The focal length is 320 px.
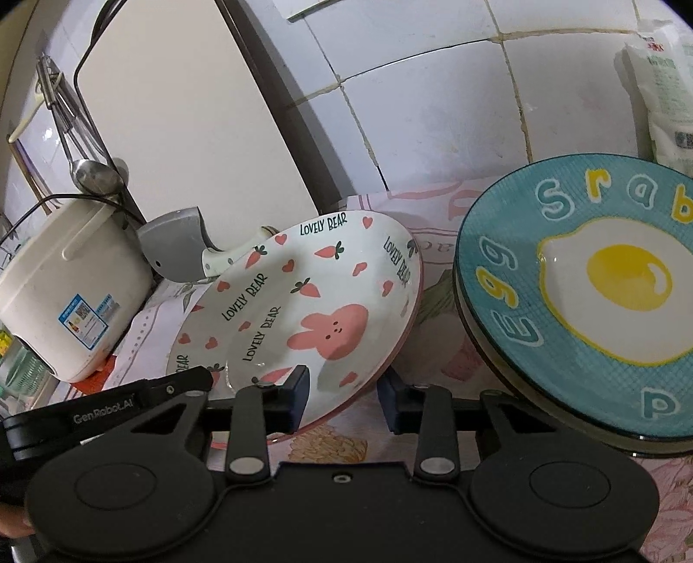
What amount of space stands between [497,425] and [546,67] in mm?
284

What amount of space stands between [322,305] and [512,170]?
223 millimetres

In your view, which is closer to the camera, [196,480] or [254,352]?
[196,480]

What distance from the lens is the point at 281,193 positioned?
0.294 metres

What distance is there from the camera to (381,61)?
0.224 m

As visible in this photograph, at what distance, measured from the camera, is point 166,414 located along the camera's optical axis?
7.6 centimetres

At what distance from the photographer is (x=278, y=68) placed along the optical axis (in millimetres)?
247

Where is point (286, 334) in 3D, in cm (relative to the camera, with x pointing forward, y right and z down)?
(21.2, -3.7, 2.3)

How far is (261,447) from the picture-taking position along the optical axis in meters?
0.064

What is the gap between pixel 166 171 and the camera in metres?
0.320

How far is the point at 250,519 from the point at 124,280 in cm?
46.9

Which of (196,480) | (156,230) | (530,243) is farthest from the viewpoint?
(156,230)

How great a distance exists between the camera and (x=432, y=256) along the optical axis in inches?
8.78

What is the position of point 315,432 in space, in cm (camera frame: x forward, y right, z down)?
(16.7, -1.5, 7.3)

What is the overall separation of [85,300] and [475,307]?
0.450 meters

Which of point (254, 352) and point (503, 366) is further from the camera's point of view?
point (254, 352)

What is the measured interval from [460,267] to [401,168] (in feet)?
0.644

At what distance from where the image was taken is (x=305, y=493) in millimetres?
51

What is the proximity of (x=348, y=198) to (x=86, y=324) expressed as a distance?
1.236 feet

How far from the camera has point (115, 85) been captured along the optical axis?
25.2 centimetres

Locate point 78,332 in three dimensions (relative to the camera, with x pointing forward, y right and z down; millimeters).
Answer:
(322, -351, 43)

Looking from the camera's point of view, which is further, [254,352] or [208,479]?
[254,352]

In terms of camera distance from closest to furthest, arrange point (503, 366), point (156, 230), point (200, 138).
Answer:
point (503, 366), point (200, 138), point (156, 230)
